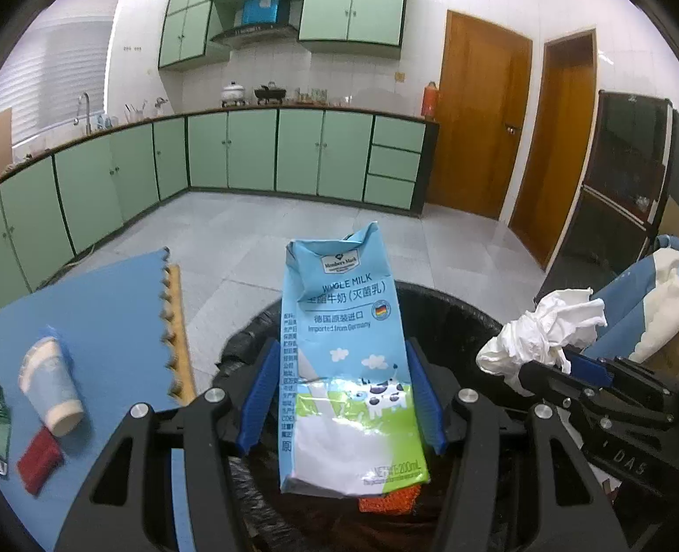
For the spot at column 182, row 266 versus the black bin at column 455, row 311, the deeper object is the spot at column 182, row 266.
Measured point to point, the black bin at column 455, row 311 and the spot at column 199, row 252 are 4.7 feet apart.
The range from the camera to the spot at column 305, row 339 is 0.4 feet.
